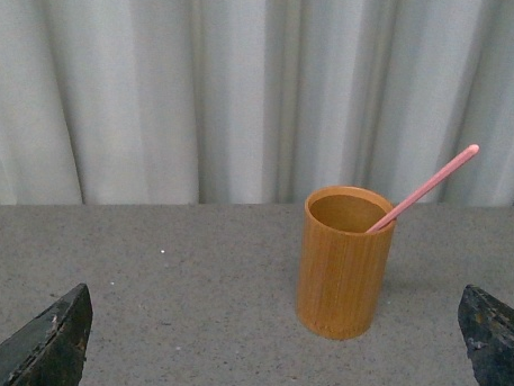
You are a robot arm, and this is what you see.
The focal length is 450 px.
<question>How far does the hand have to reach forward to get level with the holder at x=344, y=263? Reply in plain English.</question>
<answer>Around 23.0 cm to go.</answer>
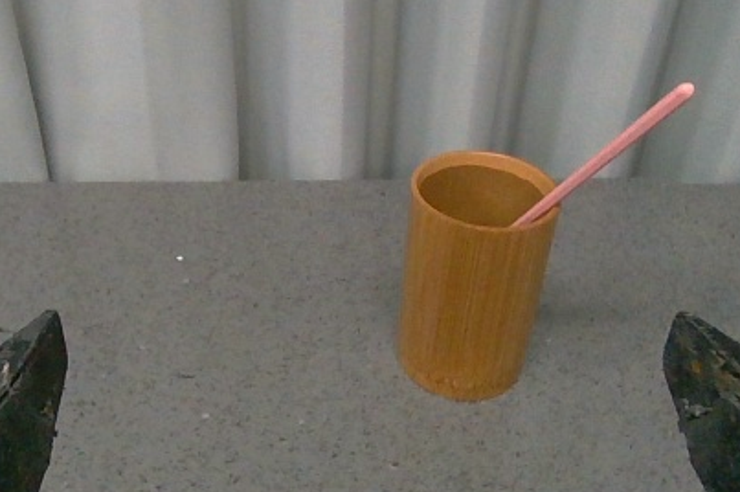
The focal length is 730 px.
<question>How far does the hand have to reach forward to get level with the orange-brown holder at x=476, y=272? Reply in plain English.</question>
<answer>Around 23.2 cm to go.</answer>
